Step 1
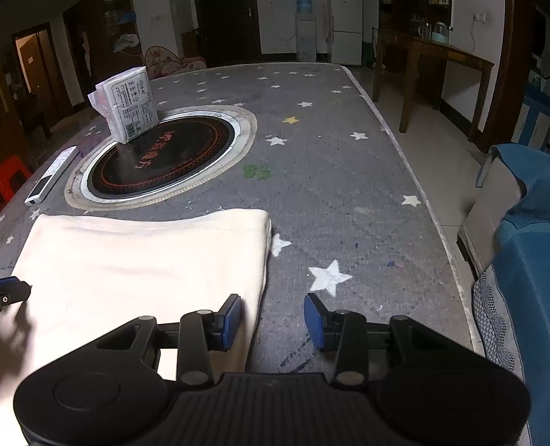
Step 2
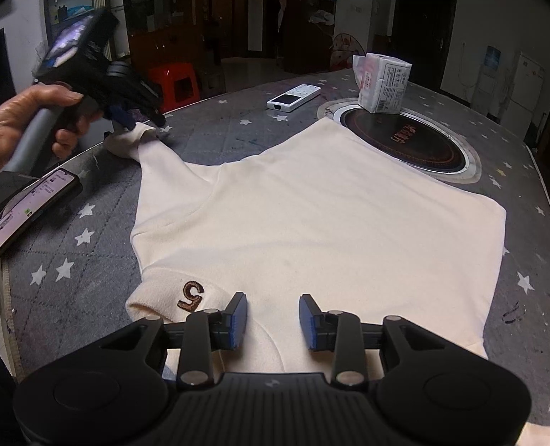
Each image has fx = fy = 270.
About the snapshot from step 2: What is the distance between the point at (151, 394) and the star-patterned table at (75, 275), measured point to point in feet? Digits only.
0.6
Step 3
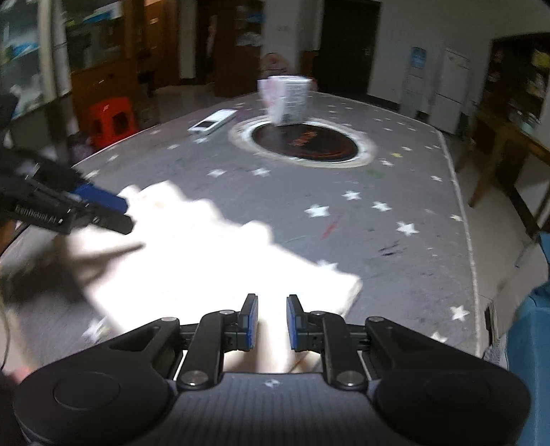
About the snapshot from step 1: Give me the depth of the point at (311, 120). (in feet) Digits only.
1.3
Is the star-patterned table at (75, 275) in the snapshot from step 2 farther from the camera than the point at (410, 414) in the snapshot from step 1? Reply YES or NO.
YES
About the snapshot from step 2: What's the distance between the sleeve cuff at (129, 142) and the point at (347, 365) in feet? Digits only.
1.2
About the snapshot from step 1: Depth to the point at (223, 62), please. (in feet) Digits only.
12.5
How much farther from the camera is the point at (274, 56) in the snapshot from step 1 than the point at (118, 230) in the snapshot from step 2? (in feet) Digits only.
12.0
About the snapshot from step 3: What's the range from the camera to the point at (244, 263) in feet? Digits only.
0.8
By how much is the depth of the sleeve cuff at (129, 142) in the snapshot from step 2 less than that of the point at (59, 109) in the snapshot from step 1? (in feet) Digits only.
9.0
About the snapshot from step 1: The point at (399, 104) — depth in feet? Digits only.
7.6
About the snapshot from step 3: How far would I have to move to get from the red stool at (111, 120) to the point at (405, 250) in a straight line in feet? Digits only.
7.0
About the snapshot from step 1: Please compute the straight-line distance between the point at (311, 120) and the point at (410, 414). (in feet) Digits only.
1.3
